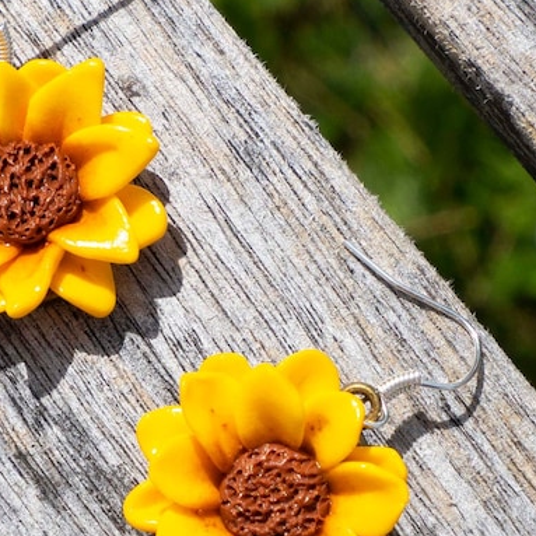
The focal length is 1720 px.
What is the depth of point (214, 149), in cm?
17.3
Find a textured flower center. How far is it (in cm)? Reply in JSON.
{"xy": [24, 192], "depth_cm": 17.0}
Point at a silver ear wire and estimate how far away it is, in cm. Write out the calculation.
Position in the image: (413, 375)
Endpoints: (386, 420), (406, 284)
Apparent size = √((406 − 386)² + (420 − 284)²) = 137 px
Real size ≈ 1.3 cm
Distance from the camera = focal length × real size / apparent size = 1720 × 1.3 / 137 = 16.3 cm
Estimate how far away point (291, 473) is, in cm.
16.7
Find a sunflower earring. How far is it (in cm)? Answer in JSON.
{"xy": [274, 486], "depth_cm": 16.7}
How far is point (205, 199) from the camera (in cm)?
17.2
